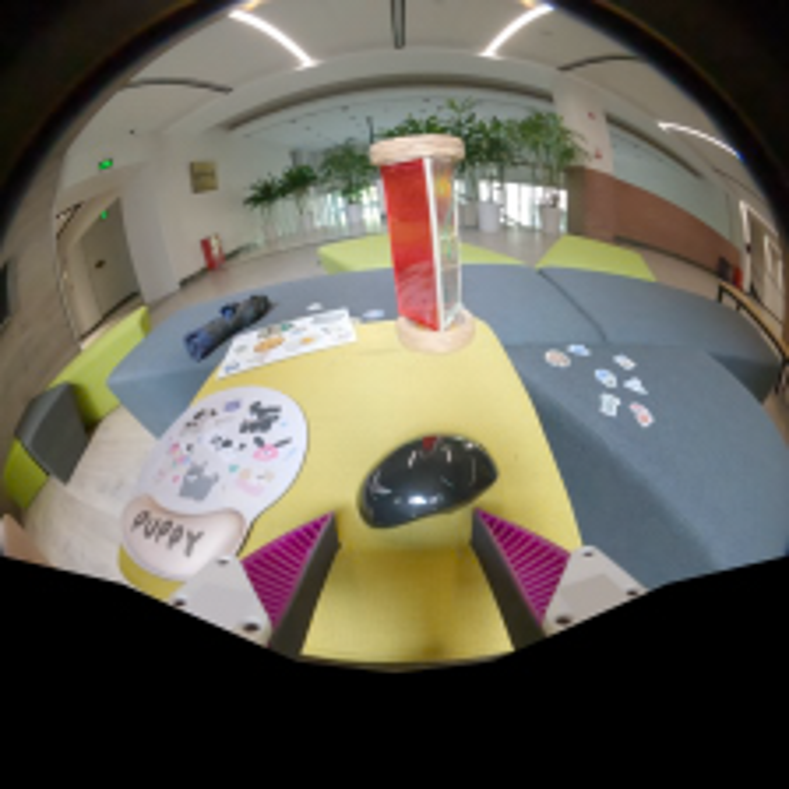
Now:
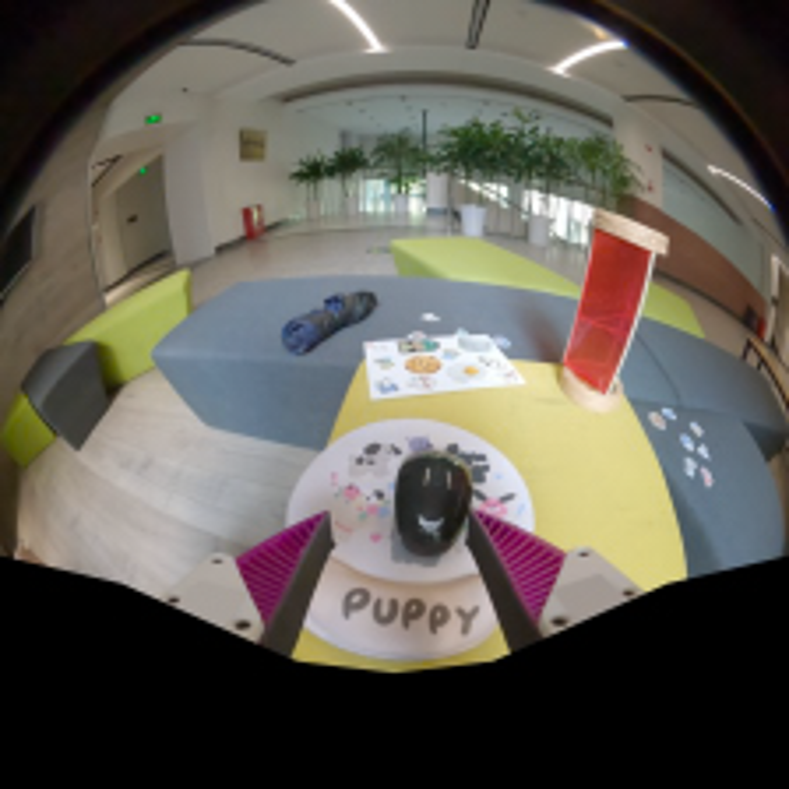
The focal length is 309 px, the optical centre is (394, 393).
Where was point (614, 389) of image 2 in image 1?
[453, 324]
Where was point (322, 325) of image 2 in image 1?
[216, 331]
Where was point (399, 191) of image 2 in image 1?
[351, 201]
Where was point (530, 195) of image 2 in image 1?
[477, 184]
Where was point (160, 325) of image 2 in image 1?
[123, 361]
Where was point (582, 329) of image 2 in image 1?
[399, 270]
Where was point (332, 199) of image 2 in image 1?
[288, 218]
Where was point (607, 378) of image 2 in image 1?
[434, 313]
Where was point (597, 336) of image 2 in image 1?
[411, 272]
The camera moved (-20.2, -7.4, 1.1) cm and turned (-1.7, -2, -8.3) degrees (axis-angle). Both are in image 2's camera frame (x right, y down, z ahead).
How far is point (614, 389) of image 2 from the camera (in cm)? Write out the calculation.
In image 1: (453, 324)
Lens distortion: too large to triangulate
Depth: about 34.8 cm
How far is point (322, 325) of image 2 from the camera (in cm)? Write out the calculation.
In image 1: (216, 331)
Lens distortion: too large to triangulate
Depth: about 56.3 cm
